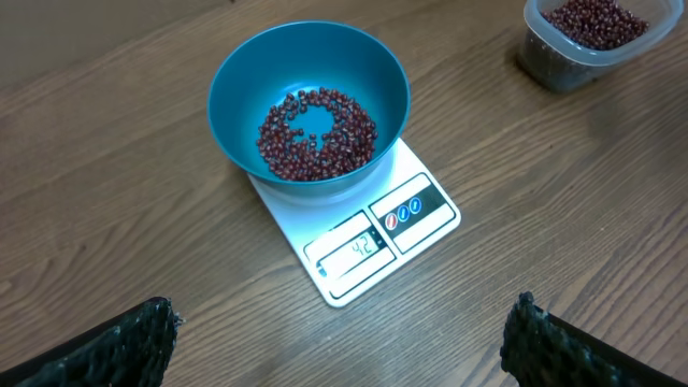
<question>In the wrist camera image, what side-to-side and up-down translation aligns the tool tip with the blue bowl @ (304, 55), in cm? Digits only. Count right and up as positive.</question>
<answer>(-4.0, 4.4)</answer>
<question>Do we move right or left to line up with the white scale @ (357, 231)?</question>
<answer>right</answer>
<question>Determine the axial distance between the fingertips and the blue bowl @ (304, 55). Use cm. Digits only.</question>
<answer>30.1</answer>
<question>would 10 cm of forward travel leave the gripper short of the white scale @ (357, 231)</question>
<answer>yep</answer>
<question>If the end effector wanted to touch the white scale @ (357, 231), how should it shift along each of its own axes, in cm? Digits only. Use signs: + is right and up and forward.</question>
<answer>(1.2, -10.3, 20.8)</answer>
